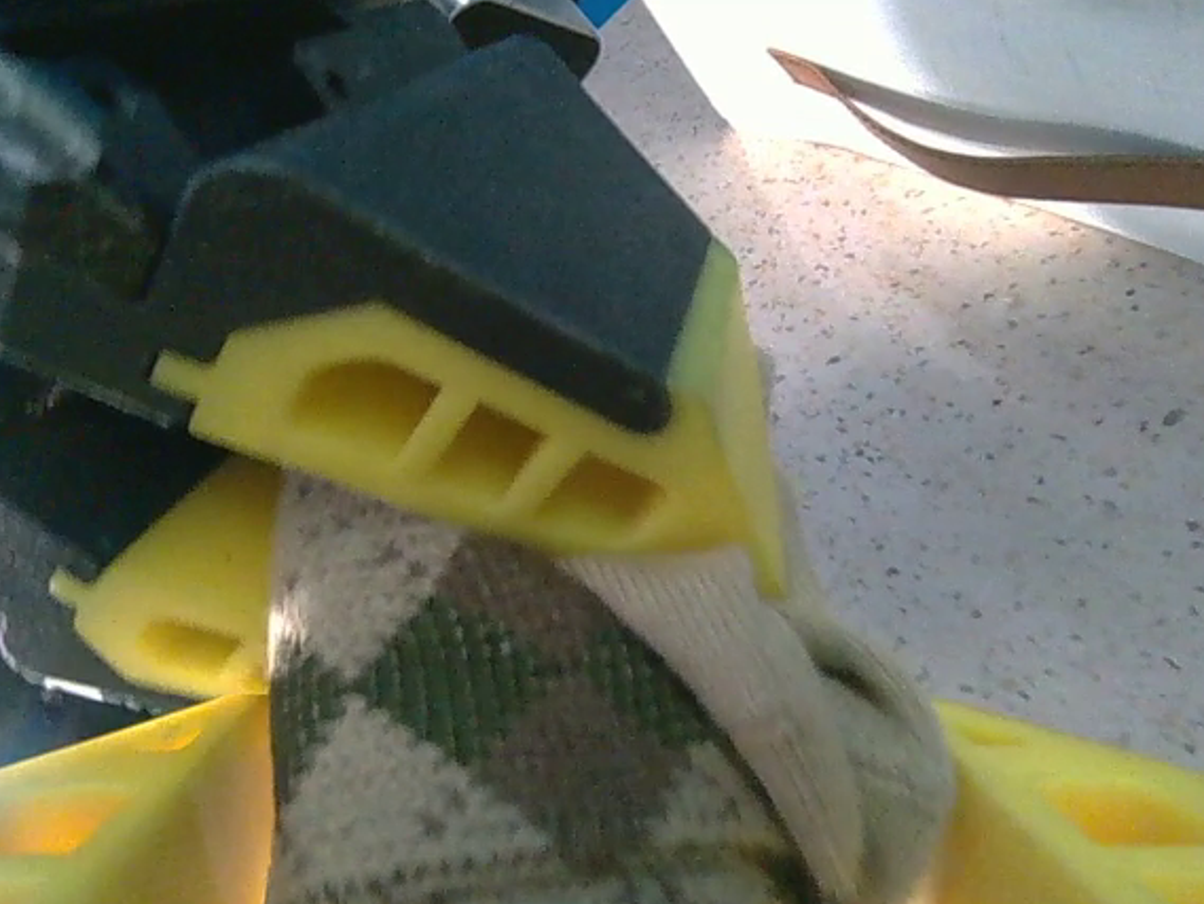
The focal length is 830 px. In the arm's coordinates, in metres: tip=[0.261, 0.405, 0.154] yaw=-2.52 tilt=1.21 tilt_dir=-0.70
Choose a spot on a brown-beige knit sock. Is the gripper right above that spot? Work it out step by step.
Brown-beige knit sock: at (527, 742)
Going straight down, the gripper lands at: (574, 739)
Error right in the picture ≈ 0.012 m, after correcting for the viewing angle (in raw pixels, the point is left of the landing spot)
Error up in the picture ≈ -0.010 m
Picture right, in the arm's axes = (cos(yaw), sin(yaw)) = (cos(-2.52), sin(-2.52)) = (-0.813, -0.582)
Picture up, in the arm's axes = (-sin(yaw), cos(yaw)) = (0.582, -0.813)
Move = error right · picture right + error up · picture up = 0.012 · (-0.813, -0.582) + (-0.010) · (0.582, -0.813) = (-0.016, 0.001) m
Goal = tip + move = (0.261, 0.405) + (-0.016, 0.001) = (0.245, 0.406) m
Length of the move = √((-0.016)² + 0.001²) = 0.016 m
Lined up (within 0.02 m)? 0.016 < 0.02, so yes
